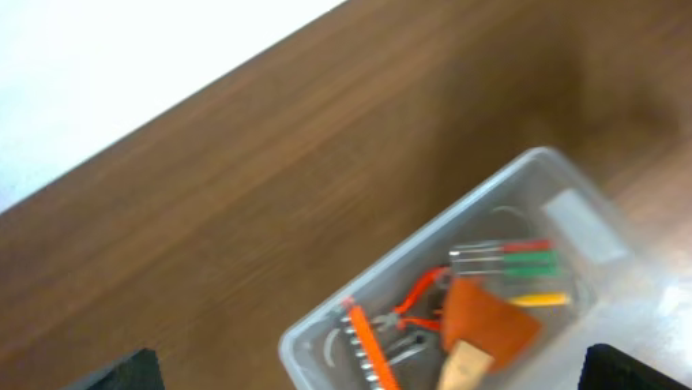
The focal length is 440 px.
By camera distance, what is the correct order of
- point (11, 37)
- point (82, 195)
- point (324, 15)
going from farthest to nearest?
1. point (324, 15)
2. point (82, 195)
3. point (11, 37)

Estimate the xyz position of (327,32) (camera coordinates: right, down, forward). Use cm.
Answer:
(-2.2, -20.7, 57.4)

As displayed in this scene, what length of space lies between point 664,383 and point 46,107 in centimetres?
52.2

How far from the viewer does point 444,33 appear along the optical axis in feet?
1.865

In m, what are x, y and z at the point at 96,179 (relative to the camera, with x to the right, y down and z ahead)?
(-0.286, -0.017, 0.525)

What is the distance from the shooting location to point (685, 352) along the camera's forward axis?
1.442ft

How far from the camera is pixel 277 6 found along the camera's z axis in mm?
523

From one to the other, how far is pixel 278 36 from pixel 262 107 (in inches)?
3.78

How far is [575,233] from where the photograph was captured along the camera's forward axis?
43.9 cm

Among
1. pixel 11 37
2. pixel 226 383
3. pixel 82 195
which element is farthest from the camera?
pixel 82 195

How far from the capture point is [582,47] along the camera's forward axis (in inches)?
21.89

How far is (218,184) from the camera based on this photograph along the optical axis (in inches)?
20.39

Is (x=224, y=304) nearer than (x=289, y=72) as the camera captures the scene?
Yes

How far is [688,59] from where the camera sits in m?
0.545

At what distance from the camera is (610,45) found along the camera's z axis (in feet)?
1.821

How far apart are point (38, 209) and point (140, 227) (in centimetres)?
11.9

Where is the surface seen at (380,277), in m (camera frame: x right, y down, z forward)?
(0.035, 0.081, 0.432)

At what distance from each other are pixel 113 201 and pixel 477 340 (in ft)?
1.390

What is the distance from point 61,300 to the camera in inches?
19.09

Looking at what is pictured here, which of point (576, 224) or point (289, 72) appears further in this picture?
point (289, 72)

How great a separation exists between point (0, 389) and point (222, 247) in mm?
258

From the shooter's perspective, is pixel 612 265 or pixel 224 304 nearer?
pixel 612 265

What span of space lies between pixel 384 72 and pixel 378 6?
0.324ft
